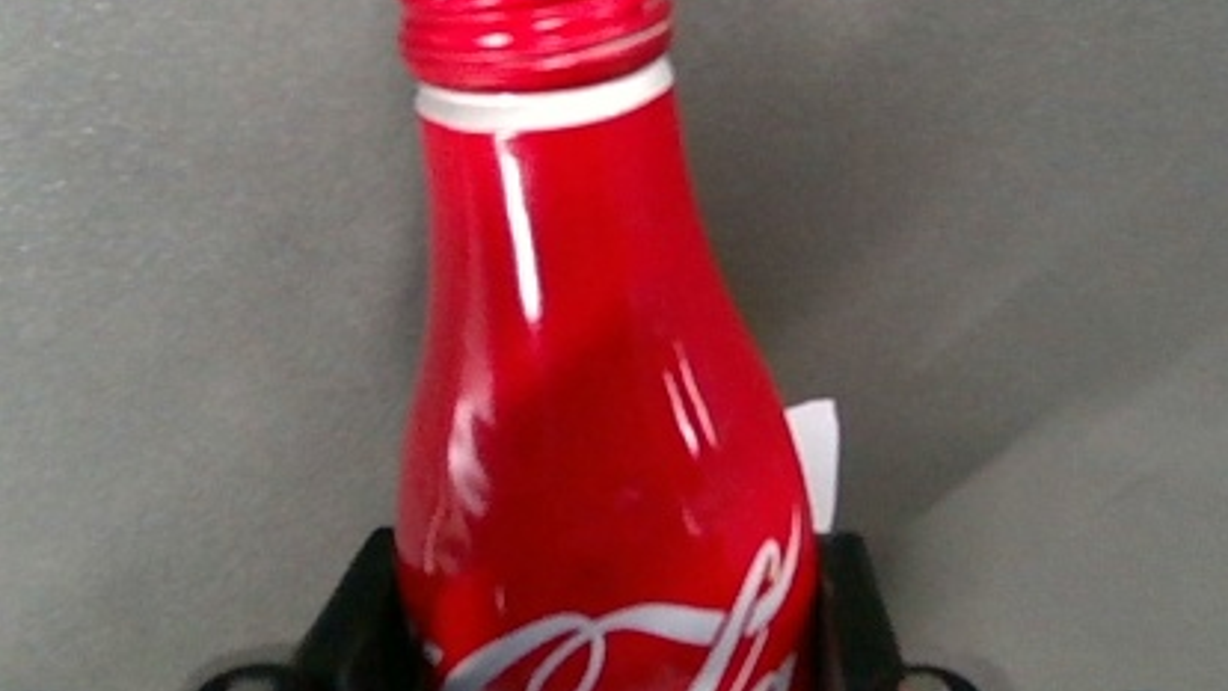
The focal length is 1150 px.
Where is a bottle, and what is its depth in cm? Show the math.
Pixel: (606, 532)
Edges: (420, 387), (770, 382)
Span in the image = √((770 − 420)² + (387 − 382)²) = 350 px
Physical span ≈ 3.6 cm
Depth = focal length × physical span / span in the image = 1150 × 3.6 / 350 = 11.8 cm
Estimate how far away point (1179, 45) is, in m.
0.15
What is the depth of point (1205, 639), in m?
0.18
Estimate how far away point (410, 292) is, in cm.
15.4
